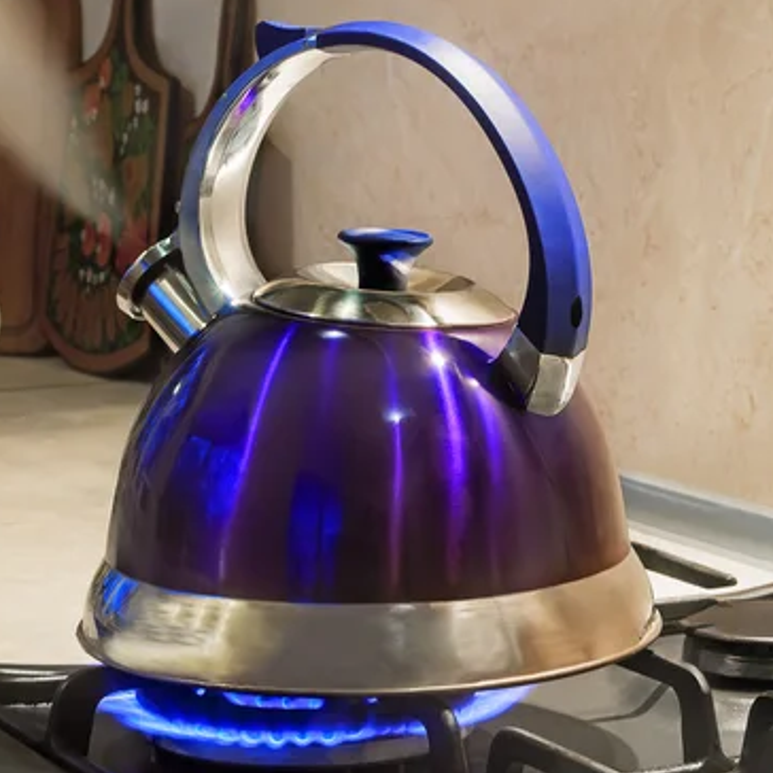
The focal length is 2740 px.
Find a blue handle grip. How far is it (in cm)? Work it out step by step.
Location: (519, 162)
Opposite edges: (379, 22), (587, 332)
Size in pixels = √((587 - 379)² + (332 - 22)²) = 373 px
Actual size ≈ 13.9 cm
Distance = focal length × actual size / size in pixels = 2740 × 13.9 / 373 = 102.1 cm
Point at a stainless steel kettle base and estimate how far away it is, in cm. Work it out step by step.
Location: (368, 638)
Opposite edges: (79, 638), (657, 633)
Size in pixels = √((657 - 79)² + (638 - 633)²) = 578 px
Actual size ≈ 21.2 cm
Distance = focal length × actual size / size in pixels = 2740 × 21.2 / 578 = 100.5 cm
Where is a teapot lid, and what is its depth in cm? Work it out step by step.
Location: (385, 287)
Opposite edges: (260, 287), (514, 313)
Size in pixels = √((514 - 260)² + (313 - 287)²) = 255 px
Actual size ≈ 10.1 cm
Distance = focal length × actual size / size in pixels = 2740 × 10.1 / 255 = 108.5 cm
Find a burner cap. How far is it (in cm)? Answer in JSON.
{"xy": [765, 644], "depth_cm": 115.3}
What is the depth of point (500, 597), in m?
1.01
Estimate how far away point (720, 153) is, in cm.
145.2
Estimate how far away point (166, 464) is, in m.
1.04
